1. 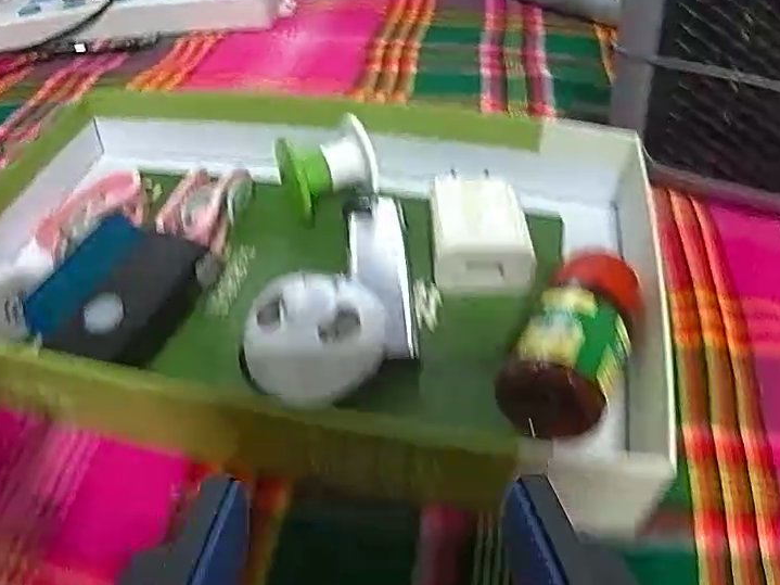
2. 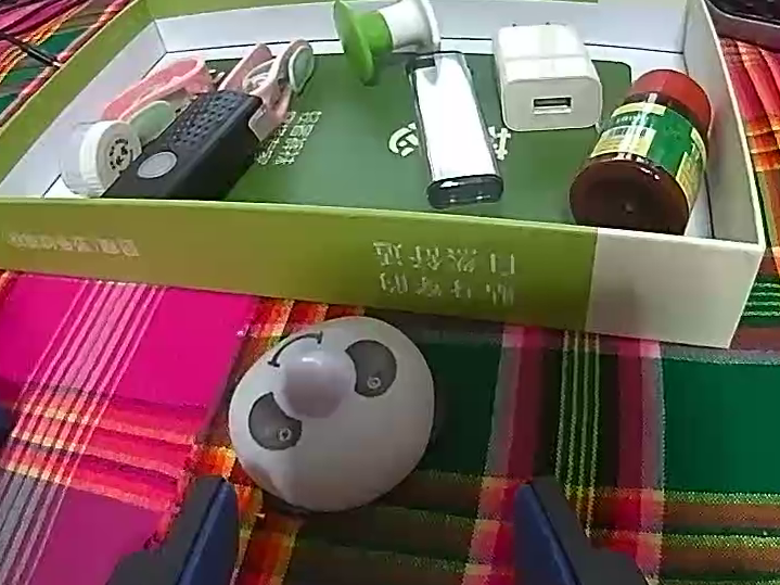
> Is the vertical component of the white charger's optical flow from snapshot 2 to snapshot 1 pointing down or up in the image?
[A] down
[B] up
A
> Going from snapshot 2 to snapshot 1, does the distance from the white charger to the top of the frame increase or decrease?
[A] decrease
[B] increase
B
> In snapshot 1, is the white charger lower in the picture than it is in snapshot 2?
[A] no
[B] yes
B
